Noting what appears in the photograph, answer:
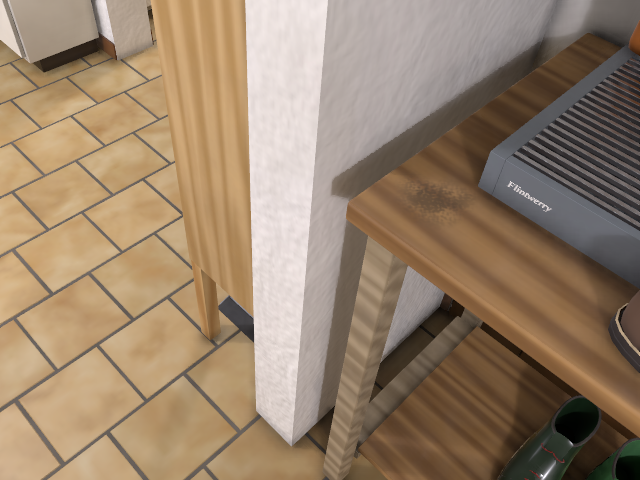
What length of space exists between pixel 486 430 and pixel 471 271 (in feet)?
2.541

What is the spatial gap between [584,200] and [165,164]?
5.088ft

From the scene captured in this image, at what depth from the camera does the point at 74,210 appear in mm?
1797

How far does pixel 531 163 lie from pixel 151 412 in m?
1.084

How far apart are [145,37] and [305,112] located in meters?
1.897

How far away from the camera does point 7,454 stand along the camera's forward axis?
4.325 feet

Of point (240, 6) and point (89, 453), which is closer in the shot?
point (240, 6)

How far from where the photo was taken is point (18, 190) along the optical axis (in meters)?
1.835

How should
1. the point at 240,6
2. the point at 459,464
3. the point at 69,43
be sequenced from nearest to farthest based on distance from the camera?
1. the point at 240,6
2. the point at 459,464
3. the point at 69,43

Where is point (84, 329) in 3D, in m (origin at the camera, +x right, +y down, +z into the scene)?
(-0.599, 0.227, 1.535)

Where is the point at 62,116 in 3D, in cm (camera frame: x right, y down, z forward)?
(-88.5, -42.4, 207.6)

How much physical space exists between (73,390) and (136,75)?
50.52 inches

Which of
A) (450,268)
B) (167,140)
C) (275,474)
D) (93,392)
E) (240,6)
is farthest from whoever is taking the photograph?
(167,140)

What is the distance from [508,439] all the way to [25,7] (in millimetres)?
1988

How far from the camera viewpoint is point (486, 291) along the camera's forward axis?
0.615 meters

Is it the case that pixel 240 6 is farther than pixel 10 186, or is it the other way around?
pixel 10 186

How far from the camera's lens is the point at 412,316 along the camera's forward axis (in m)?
1.500

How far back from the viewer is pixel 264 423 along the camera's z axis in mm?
1405

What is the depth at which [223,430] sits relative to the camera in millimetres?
1387

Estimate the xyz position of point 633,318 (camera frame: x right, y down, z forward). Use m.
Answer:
(0.287, 0.072, 0.553)

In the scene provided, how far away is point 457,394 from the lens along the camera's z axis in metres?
1.332

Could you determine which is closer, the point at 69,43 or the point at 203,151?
the point at 203,151

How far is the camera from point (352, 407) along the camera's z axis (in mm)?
1039
